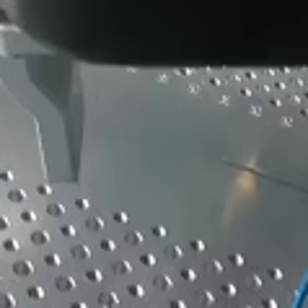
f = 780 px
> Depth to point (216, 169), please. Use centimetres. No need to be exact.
43 cm.
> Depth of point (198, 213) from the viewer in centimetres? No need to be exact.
40 cm.
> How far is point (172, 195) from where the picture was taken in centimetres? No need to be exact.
40 cm.
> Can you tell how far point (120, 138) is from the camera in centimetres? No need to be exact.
43 cm.
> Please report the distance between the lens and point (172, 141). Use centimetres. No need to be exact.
44 cm.
